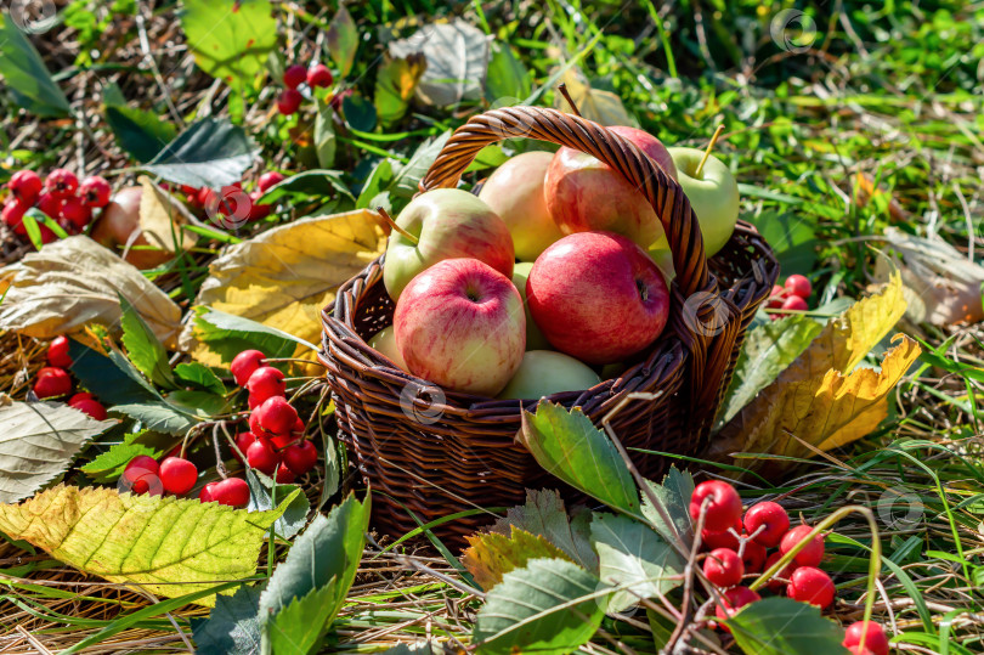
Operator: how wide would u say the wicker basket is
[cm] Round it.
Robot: 21 cm
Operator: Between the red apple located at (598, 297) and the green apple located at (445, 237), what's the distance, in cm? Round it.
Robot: 8 cm
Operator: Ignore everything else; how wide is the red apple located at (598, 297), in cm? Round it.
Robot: 7 cm
